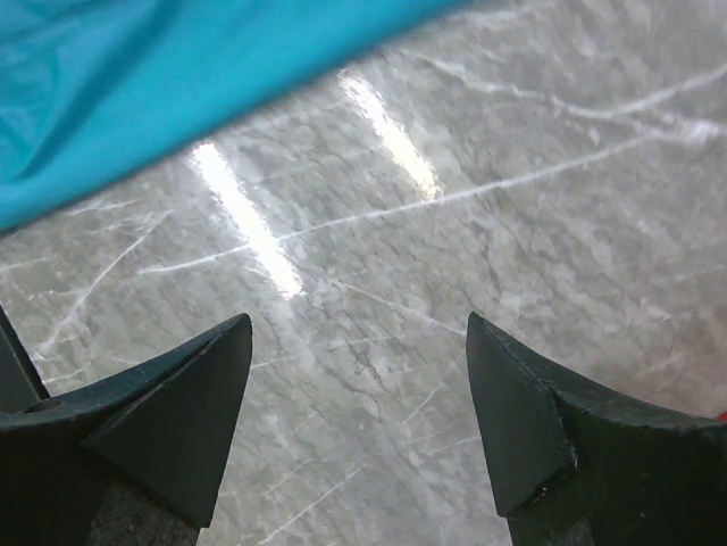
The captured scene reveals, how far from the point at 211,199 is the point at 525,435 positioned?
0.257 meters

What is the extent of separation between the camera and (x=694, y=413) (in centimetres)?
24.1

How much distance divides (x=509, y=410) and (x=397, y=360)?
170mm

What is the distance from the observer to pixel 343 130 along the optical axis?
280mm

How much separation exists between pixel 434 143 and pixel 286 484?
22.8 cm

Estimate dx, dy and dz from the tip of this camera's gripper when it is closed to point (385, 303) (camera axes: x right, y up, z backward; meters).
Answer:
(0.013, -0.001, -0.122)

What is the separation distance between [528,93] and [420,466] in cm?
22.9

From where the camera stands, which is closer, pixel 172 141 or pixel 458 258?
pixel 458 258

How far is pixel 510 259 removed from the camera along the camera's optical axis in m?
0.260

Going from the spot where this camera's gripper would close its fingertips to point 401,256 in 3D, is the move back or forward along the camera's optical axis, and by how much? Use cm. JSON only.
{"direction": "forward", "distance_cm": 12.2}

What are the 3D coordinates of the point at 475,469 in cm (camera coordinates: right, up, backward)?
(6.0, -11.5, -25.9)

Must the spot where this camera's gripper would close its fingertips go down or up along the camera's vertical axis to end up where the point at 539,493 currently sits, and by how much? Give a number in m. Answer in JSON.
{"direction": "down", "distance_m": 0.023}

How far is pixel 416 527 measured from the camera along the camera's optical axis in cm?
26.3

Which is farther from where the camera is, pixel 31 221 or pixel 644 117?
pixel 31 221

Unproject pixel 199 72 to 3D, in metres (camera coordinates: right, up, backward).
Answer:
(-0.114, 0.131, -0.292)

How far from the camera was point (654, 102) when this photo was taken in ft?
0.822

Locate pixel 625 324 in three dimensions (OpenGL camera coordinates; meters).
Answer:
(0.142, -0.030, -0.248)

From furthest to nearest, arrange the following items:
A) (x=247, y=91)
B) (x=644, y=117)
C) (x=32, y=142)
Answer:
(x=32, y=142) > (x=247, y=91) > (x=644, y=117)

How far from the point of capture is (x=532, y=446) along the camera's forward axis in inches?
3.41

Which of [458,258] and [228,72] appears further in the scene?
[228,72]

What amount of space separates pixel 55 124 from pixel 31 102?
0.092 ft

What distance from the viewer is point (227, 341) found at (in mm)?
125

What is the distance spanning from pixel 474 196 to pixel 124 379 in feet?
0.712

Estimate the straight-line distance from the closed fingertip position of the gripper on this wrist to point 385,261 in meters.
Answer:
0.126

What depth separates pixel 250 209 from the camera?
0.946ft

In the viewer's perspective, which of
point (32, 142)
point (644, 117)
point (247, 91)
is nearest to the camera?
point (644, 117)

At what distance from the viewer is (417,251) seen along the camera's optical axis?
26.9cm
